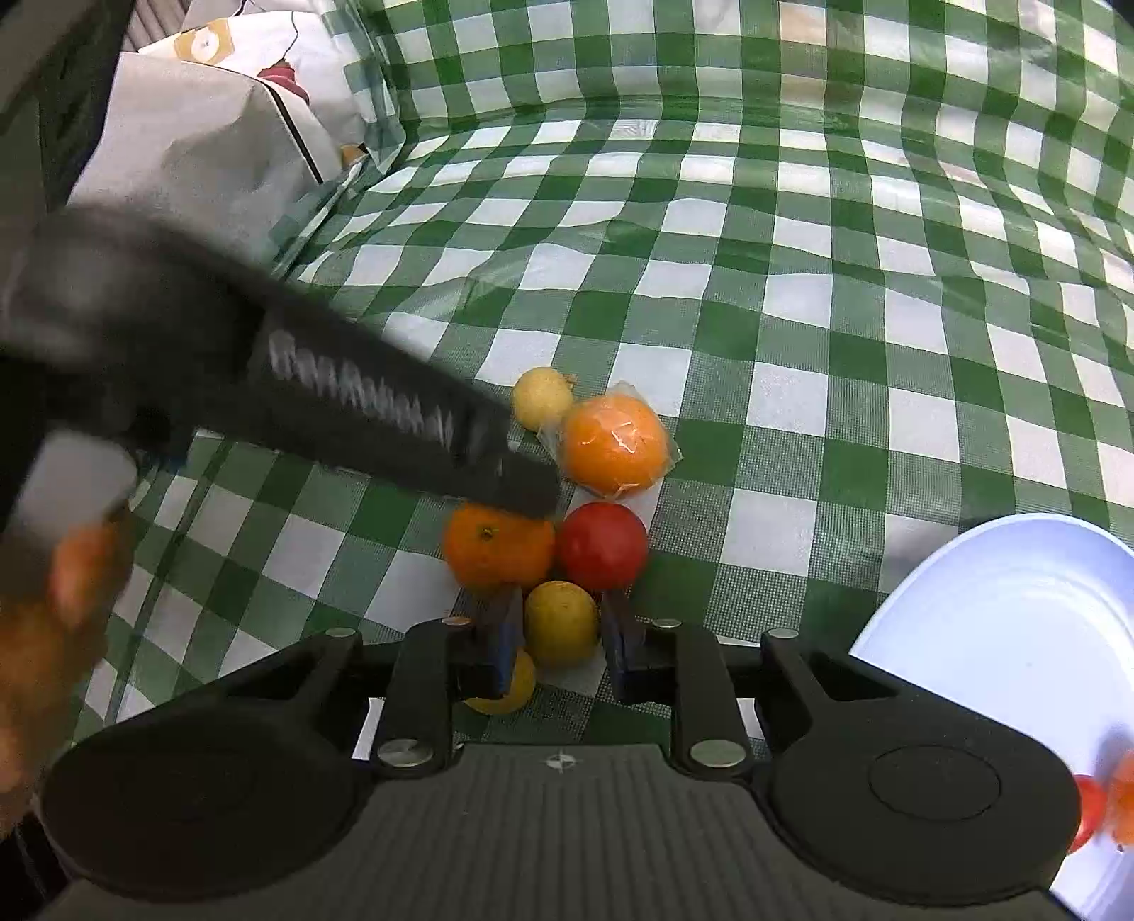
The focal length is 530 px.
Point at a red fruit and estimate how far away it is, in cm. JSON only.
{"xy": [600, 542], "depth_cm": 17.3}
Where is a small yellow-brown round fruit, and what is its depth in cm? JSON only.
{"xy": [560, 615], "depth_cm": 13.8}
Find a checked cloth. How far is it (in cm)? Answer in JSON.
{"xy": [844, 232], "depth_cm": 24.1}
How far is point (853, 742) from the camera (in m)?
0.053
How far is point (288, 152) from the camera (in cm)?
31.5
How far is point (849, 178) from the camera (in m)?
0.257
